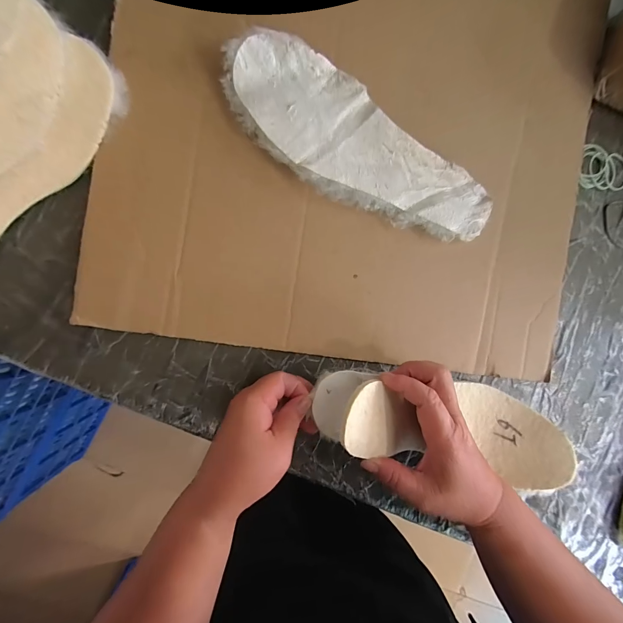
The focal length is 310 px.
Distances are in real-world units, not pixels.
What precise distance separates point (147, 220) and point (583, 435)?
534 mm

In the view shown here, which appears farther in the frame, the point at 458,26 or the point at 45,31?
the point at 458,26

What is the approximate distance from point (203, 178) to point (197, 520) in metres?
0.289

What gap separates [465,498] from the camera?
24.7cm

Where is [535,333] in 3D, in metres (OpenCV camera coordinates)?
(0.254, 0.024, 0.357)

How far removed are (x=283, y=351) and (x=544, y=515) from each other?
13.86 inches

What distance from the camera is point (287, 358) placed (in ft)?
1.068

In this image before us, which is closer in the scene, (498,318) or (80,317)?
(80,317)

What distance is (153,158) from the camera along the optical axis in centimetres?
29.2

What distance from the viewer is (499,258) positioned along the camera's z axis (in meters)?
0.346

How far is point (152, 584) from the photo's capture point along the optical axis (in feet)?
0.723

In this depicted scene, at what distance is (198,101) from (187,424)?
1.013 feet

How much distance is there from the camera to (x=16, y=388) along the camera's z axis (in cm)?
56.8

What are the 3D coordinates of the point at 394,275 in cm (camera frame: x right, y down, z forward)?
(8.8, -3.8, 33.3)

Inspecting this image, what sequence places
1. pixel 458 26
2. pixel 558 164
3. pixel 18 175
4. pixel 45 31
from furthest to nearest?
pixel 558 164, pixel 458 26, pixel 18 175, pixel 45 31

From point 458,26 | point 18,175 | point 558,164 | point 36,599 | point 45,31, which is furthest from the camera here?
point 36,599

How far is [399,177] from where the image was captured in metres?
0.310

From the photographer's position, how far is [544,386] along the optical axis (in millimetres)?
362

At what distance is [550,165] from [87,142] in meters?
0.473

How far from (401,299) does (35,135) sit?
1.148 feet

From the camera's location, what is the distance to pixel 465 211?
1.052 ft

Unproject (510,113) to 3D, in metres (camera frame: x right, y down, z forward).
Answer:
(0.214, -0.213, 0.337)

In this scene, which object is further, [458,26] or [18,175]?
[458,26]
